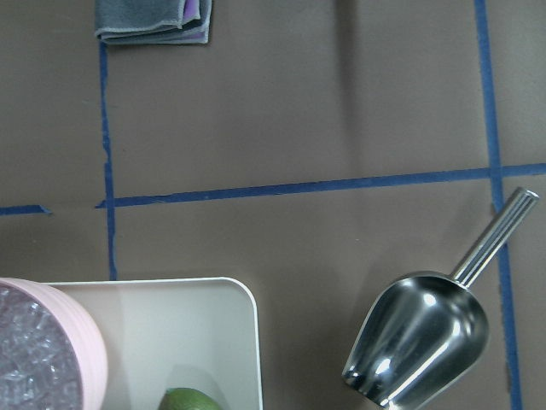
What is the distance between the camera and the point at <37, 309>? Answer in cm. 39.0 cm
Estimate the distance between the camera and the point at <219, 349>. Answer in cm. 41.7 cm
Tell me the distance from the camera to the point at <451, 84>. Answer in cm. 38.6 cm
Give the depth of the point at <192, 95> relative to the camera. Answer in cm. 43.4 cm
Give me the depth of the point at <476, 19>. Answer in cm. 38.4 cm
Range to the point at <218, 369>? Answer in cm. 41.7 cm
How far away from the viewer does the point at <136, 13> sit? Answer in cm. 43.3 cm
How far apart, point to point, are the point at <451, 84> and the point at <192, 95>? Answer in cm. 26.8 cm
